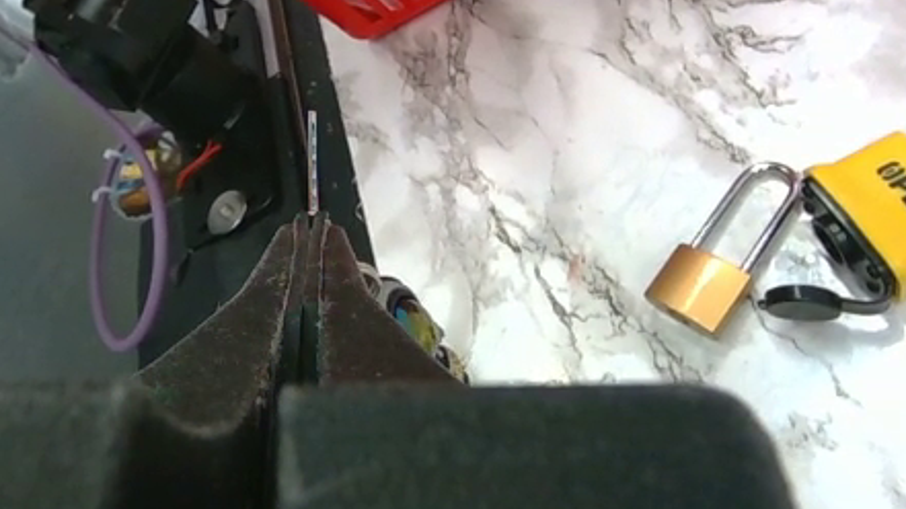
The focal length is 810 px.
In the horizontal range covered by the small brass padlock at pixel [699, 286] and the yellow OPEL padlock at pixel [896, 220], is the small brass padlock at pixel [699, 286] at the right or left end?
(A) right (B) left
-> B
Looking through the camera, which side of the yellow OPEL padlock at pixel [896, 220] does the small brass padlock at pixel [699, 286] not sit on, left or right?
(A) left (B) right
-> B
